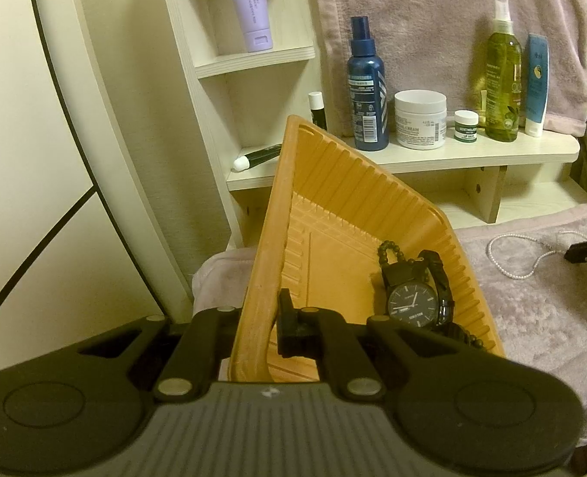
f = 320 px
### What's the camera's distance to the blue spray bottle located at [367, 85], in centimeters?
30.0

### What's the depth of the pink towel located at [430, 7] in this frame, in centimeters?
27.2

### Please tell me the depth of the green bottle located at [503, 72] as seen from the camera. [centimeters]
27.8

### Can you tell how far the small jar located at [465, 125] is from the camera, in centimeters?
32.5

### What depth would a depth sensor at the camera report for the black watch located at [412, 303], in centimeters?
25.0

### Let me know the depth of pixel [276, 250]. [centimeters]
14.2

